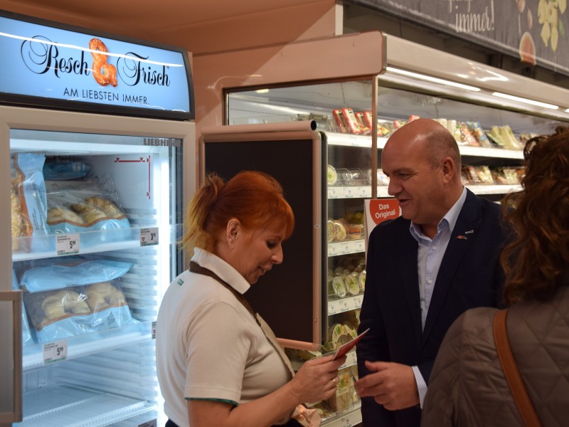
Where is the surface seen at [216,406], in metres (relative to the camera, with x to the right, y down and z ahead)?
(-0.18, 0.51, 1.66)

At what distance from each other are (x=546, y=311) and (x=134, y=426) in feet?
6.96

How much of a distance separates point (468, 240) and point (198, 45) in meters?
2.56

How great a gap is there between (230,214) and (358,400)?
91.1 inches

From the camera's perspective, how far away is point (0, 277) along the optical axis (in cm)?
211

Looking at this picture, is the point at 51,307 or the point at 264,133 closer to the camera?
the point at 51,307

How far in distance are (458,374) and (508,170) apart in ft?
17.3

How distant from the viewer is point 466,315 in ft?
4.21

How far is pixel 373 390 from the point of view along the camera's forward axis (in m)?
2.02

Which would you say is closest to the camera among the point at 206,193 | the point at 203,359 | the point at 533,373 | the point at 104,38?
the point at 533,373

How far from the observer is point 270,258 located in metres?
2.01

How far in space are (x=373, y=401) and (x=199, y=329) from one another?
0.94 meters

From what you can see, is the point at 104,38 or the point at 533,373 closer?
the point at 533,373

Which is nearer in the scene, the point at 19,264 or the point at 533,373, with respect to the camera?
the point at 533,373

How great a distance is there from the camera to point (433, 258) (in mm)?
2278

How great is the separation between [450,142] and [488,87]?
1.94 metres

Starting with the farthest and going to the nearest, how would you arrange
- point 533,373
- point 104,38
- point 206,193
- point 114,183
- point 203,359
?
point 114,183 → point 104,38 → point 206,193 → point 203,359 → point 533,373

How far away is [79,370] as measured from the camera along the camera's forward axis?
2.96 m

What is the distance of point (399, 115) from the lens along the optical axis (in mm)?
4716

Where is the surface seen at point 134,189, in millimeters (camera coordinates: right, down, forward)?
(-700, -111, 2921)

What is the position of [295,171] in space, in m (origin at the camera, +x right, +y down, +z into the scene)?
(0.05, -0.20, 2.97)

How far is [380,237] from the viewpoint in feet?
8.04

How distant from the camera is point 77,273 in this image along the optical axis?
2.73 meters
